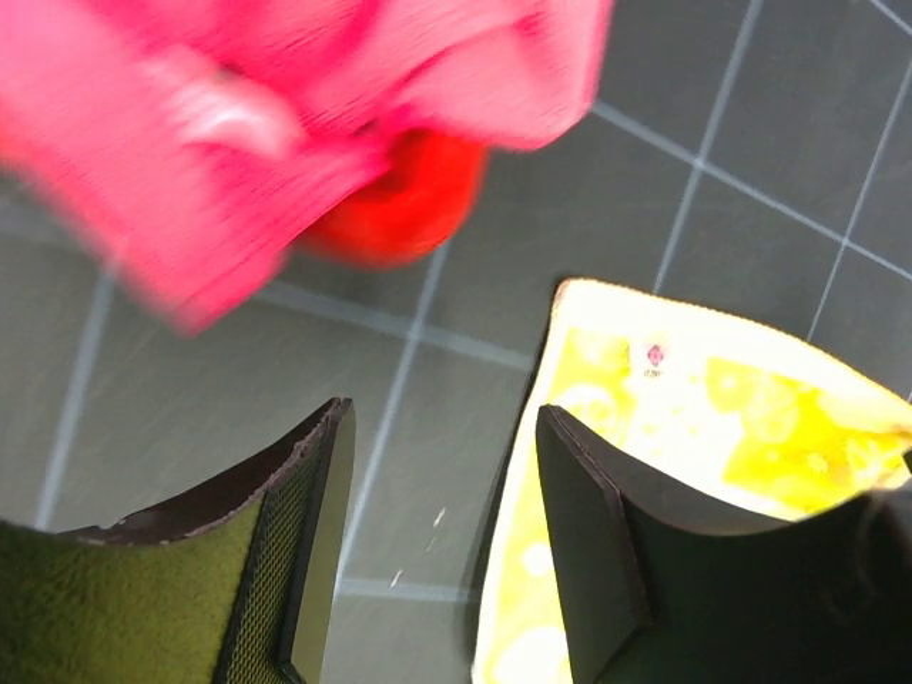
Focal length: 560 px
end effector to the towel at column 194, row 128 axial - 17 millimeters
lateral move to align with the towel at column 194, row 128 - 46 millimeters left
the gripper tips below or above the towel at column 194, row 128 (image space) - below
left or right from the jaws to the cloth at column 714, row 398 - right
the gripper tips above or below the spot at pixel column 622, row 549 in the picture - above
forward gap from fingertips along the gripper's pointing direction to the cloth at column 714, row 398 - 75 millimeters
